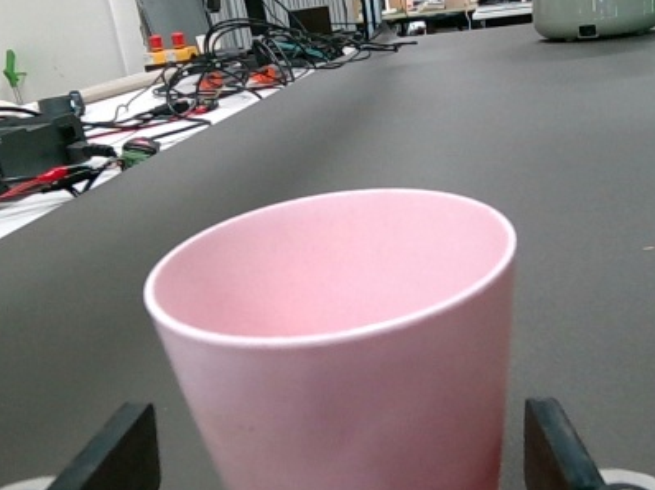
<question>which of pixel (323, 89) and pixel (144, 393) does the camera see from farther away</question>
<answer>Pixel (323, 89).</answer>
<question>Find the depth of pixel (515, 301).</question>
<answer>0.268 m.</answer>
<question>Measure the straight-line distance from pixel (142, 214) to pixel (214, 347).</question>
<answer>0.397 m.</answer>
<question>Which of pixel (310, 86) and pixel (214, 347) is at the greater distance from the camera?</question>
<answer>Pixel (310, 86).</answer>
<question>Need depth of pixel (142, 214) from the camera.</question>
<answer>0.484 m.</answer>
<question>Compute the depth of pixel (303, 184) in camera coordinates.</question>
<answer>0.494 m.</answer>
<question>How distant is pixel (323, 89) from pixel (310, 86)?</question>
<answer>0.076 m.</answer>
